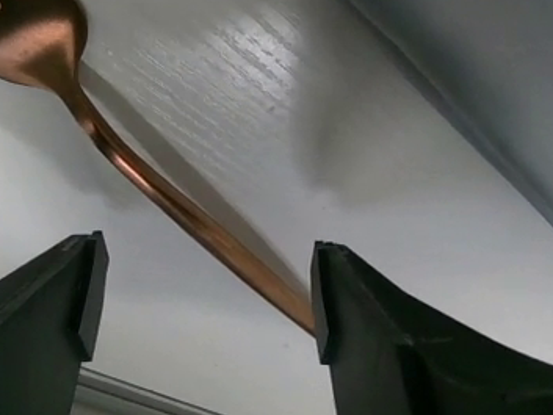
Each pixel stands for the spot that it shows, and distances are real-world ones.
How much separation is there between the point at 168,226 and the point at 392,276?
7.1 cm

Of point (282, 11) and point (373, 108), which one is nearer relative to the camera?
point (282, 11)

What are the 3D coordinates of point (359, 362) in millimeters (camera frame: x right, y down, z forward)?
(13, 25, 102)

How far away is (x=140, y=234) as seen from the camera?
0.168m

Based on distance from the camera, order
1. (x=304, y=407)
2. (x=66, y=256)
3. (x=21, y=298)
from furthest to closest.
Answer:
(x=304, y=407)
(x=66, y=256)
(x=21, y=298)

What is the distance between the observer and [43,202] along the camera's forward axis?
0.512ft

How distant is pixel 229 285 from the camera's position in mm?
190

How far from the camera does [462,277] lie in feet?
0.637

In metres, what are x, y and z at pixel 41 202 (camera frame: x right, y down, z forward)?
(-0.061, -0.001, 0.156)

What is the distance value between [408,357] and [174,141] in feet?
0.269

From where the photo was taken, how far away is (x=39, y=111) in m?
0.132

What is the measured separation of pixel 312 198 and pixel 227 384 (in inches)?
4.46

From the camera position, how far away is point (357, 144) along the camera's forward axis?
0.147m

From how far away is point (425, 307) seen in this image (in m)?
0.102

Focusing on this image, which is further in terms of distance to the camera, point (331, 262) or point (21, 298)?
point (331, 262)

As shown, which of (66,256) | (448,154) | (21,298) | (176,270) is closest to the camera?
(21,298)

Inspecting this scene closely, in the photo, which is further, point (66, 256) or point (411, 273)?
point (411, 273)

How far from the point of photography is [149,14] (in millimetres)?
116

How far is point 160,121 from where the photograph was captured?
13.8cm

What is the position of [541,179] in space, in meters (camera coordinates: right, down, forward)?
(0.066, -0.007, 0.160)

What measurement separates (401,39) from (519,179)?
0.057m

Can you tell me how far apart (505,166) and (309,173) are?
0.048 metres

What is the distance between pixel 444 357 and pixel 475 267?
117 millimetres
